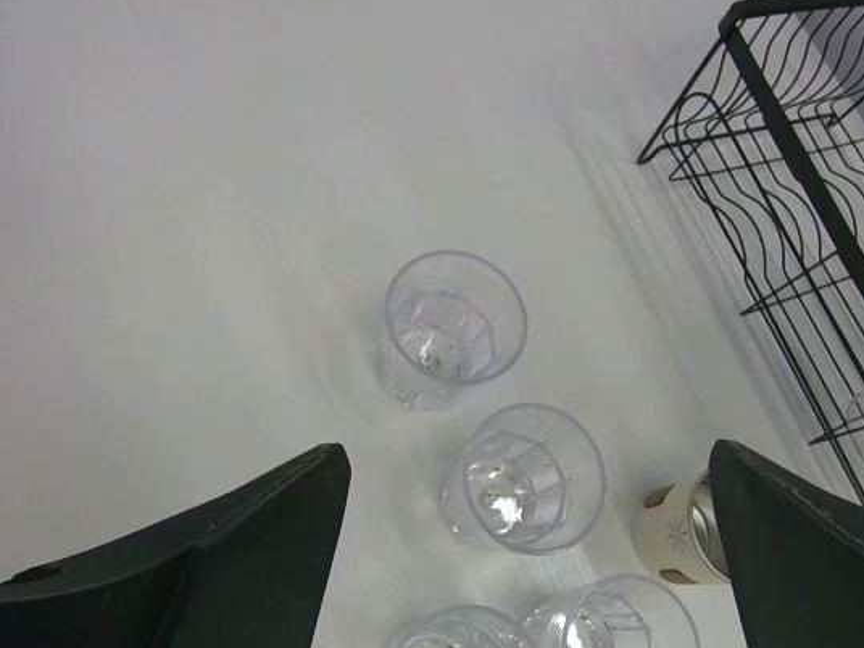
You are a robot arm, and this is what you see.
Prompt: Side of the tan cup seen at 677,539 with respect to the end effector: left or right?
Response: right

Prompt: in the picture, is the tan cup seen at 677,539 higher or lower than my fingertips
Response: lower

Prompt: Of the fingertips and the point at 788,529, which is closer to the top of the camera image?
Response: the fingertips

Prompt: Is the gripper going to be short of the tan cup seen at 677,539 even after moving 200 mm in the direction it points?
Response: no

